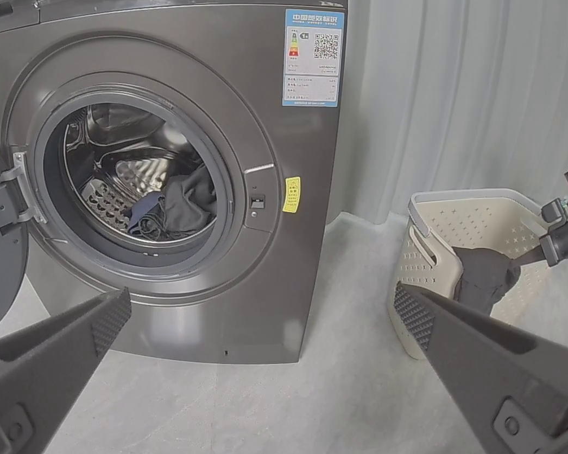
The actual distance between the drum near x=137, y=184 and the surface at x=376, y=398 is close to 79 centimetres.
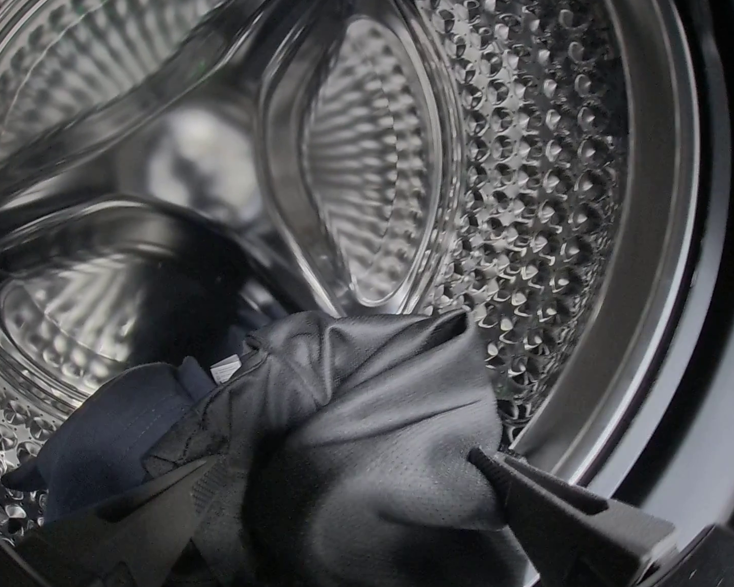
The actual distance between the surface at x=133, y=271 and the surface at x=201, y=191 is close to 8 centimetres.
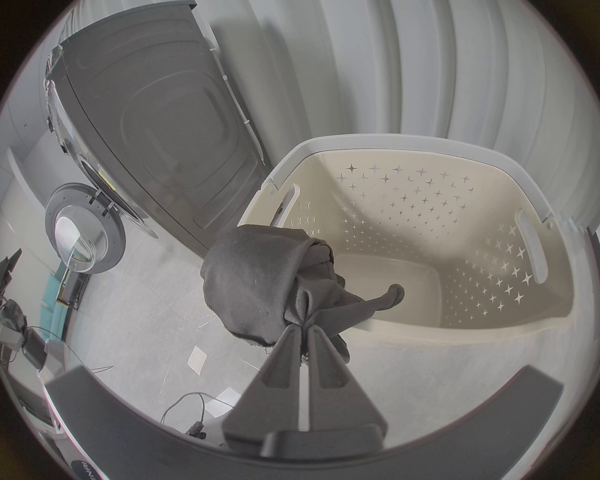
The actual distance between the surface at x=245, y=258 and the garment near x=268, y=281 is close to 3 centimetres.
